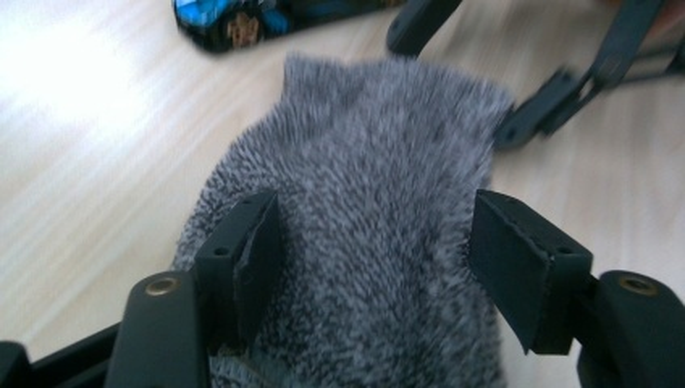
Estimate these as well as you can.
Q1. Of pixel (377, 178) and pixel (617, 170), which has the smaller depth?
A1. pixel (377, 178)

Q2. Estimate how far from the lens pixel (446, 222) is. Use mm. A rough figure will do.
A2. around 107 millimeters

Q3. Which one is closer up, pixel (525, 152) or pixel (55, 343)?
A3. pixel (55, 343)

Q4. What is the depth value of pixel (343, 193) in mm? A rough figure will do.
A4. around 115 millimeters

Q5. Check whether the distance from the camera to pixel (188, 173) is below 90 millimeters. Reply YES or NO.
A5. NO

